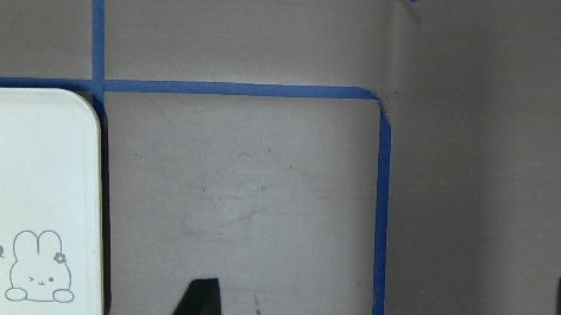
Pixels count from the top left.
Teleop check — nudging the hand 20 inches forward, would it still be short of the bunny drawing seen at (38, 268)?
nope

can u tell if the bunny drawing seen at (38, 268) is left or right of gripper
Going by the photo, left.

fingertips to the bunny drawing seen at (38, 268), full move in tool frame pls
Shift 11.2 inches to the left, 5.1 inches down and 11.7 inches forward.

